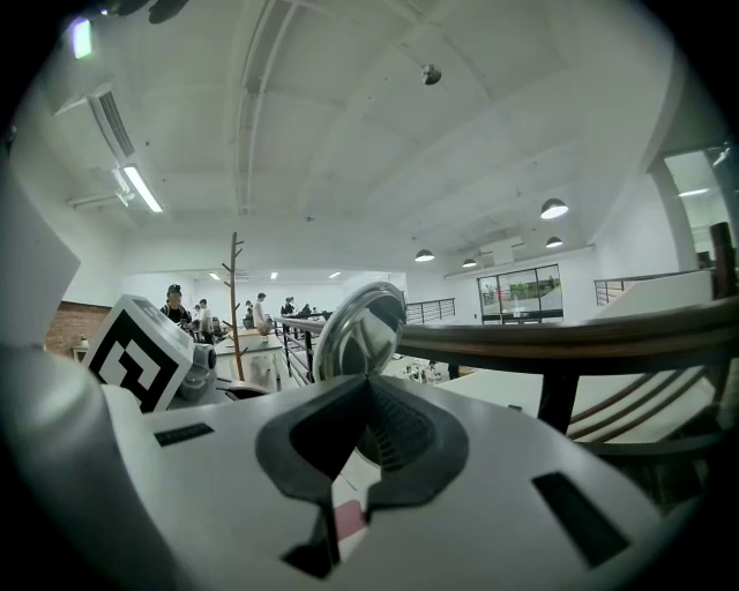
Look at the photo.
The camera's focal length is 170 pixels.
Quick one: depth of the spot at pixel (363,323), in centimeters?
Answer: 15.6
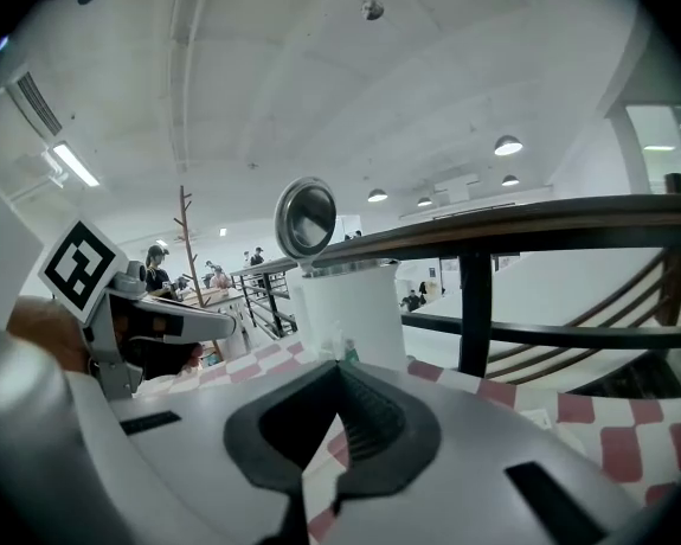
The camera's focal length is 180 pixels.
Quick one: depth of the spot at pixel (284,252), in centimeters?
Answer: 25.1
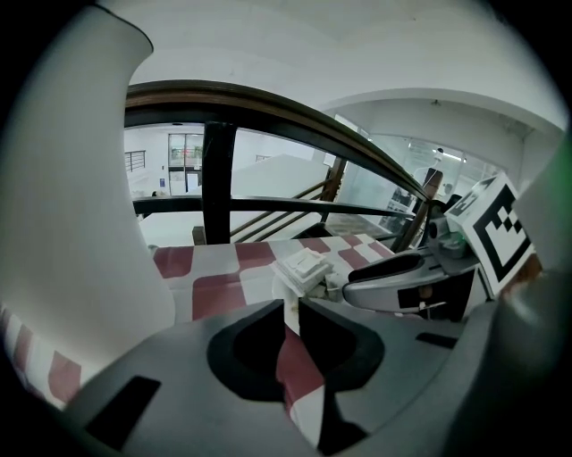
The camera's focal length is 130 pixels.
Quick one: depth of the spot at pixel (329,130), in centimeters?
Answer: 26.4
